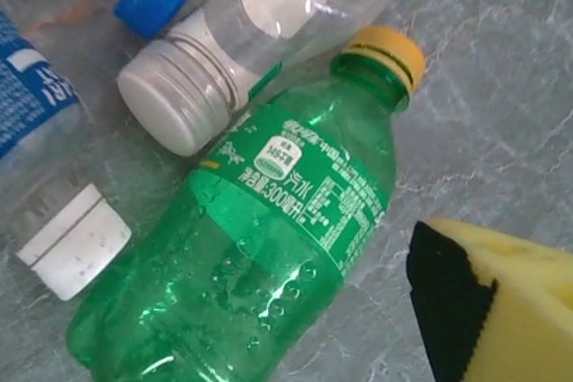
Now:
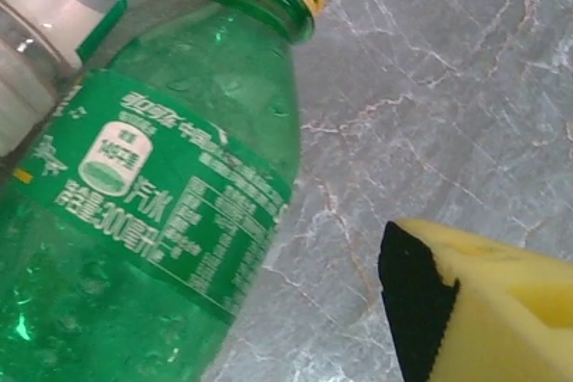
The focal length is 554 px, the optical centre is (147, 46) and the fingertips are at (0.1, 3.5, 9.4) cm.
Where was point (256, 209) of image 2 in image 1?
[364, 207]
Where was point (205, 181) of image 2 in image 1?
[335, 181]
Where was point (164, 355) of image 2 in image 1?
[297, 289]
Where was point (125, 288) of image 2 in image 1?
[277, 240]
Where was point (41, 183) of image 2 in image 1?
[227, 168]
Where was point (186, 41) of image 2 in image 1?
[322, 95]
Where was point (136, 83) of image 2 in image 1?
[292, 114]
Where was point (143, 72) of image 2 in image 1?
[295, 109]
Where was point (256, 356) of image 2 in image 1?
[341, 351]
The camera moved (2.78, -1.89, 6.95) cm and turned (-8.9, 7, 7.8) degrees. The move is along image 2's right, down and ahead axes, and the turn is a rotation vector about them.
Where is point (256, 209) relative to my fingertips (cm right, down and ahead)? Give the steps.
Match in image 1: (364, 207)
Lens distortion: small
With the camera's turn undone = (364, 207) rotated by (8.9, -7, -7.8) degrees = (297, 89)
Shift in y = 89 - 209 = -120 px
Pixels from centre = 89 - 46 = 43 px
Depth = (focal length · move down - pixels from centre · move ahead) / shift = (554 · (-1.89) - 43 · 6.95) / (-120) = (-1047.06 - 298.85) / (-120) = -1345.91 / (-120) = 11.2 cm
Right of the camera = (x - centre x) · depth / focal length = (256 - 147) · 11.2 / 554 = 2.2 cm
Down from the camera = (y - centre y) · depth / focal length = (209 - 46) · 11.2 / 554 = 3.3 cm
Offset = (right, down, depth) - fingertips = (2.2, 3.3, 11.2) - (0.1, 3.5, 9.4) = (2.1, -0.2, 1.8) cm
Is that point where the fingertips would close? no
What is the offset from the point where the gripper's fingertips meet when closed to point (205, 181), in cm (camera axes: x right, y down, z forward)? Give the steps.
Match in image 1: (335, 181)
Lens distortion: small
With the camera's turn undone = (335, 181) rotated by (8.9, -7, -7.8) degrees = (269, 69)
Shift in y = 69 - 181 = -112 px
Pixels from centre = 69 - 46 = 23 px
Depth = (focal length · move down - pixels from centre · move ahead) / shift = (554 · (-1.89) - 23 · 6.95) / (-112) = (-1047.06 - 159.85) / (-112) = -1206.91 / (-112) = 10.8 cm
Right of the camera = (x - centre x) · depth / focal length = (205 - 147) · 10.8 / 554 = 1.1 cm
Down from the camera = (y - centre y) · depth / focal length = (181 - 46) · 10.8 / 554 = 2.6 cm
Offset = (right, down, depth) - fingertips = (1.1, 2.6, 10.8) - (0.1, 3.5, 9.4) = (1.0, -0.9, 1.4) cm
Is that point where the fingertips would close? no
